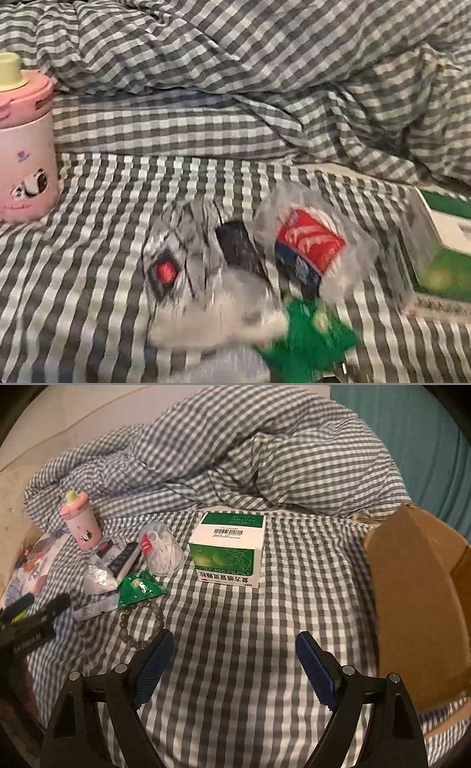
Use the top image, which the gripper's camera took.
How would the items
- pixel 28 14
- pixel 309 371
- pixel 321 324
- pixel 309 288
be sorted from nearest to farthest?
pixel 309 371 < pixel 321 324 < pixel 309 288 < pixel 28 14

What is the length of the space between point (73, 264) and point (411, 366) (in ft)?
0.899

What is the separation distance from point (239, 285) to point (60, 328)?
12.4 centimetres

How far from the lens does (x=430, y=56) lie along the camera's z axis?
0.379 meters

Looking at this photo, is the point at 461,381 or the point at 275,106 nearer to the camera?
the point at 461,381

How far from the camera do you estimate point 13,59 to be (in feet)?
0.860

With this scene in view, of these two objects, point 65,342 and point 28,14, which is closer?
point 65,342

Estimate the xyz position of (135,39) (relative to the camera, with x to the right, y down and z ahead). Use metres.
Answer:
(-0.094, -0.163, 0.354)

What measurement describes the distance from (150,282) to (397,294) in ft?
0.666

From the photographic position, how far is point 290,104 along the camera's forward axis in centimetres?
42.6

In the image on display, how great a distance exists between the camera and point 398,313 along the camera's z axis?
0.879 feet

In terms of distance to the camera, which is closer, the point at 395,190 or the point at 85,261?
the point at 85,261

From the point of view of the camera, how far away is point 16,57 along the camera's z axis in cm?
26.6

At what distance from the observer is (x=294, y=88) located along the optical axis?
405 mm

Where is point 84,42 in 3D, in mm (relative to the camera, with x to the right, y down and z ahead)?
(-149, -169, 351)

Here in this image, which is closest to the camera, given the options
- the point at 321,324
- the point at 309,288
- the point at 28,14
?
the point at 321,324

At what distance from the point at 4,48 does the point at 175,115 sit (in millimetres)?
219

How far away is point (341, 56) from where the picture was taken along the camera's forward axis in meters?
0.383

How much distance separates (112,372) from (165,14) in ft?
1.125

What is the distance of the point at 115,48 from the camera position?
1.145 ft

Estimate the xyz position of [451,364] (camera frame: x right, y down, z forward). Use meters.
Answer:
(0.179, 0.119, 0.231)

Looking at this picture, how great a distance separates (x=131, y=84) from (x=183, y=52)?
71 mm

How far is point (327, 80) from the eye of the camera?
1.331 ft
